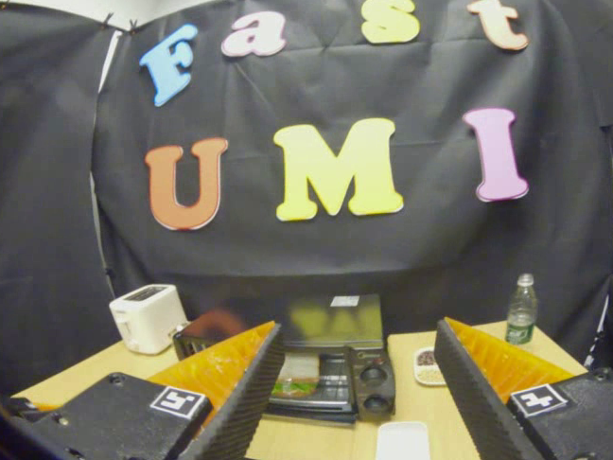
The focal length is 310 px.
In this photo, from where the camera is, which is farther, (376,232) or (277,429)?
(376,232)

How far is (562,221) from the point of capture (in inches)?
29.30

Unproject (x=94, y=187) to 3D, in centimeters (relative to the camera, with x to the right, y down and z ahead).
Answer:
(-94.9, -18.0, 109.8)

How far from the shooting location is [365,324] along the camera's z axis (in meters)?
0.511

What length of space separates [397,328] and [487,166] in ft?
2.143

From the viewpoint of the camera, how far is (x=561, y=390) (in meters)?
0.057

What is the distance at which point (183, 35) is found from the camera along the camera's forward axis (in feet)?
3.044

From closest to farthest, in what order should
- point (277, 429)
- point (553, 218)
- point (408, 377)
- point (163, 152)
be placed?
point (277, 429) < point (408, 377) < point (553, 218) < point (163, 152)

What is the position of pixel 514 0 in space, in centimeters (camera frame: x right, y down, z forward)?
(79.0, -104.3, 65.9)

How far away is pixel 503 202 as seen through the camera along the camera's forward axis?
0.799 m

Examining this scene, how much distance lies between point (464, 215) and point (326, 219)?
42.0 cm

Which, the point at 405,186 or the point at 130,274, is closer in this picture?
the point at 405,186

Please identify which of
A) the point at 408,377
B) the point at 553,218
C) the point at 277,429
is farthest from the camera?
the point at 553,218

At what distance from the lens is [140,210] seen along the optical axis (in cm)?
105.1

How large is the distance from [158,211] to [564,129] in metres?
1.472

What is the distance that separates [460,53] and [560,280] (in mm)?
958

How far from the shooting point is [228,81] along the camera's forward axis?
92.6cm

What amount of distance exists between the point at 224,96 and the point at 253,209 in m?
0.457

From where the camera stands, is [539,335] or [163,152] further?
[163,152]

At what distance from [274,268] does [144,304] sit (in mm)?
430

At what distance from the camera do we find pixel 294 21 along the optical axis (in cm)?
86.6

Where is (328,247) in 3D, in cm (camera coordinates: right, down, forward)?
(6.7, 6.1, 93.1)

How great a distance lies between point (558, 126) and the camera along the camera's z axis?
0.707 meters
